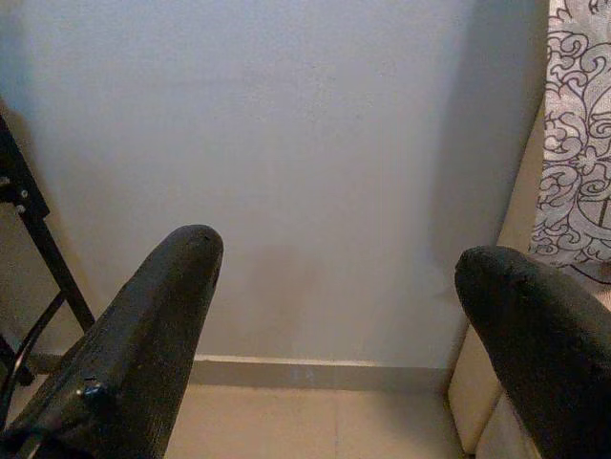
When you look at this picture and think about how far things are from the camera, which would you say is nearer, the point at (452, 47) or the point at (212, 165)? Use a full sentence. Comparing how far the point at (452, 47) and the point at (212, 165) are from the camera, the nearer is the point at (452, 47).
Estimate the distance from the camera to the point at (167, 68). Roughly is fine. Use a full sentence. From the viewpoint of this photo, the point at (167, 68) is 48 cm away.
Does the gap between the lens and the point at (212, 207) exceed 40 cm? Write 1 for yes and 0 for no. 1
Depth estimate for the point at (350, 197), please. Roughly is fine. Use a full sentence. Looking through the camera, the point at (350, 197) is about 57 cm away.
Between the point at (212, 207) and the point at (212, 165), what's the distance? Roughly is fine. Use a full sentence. Going straight from the point at (212, 207) to the point at (212, 165) covers 7 cm.
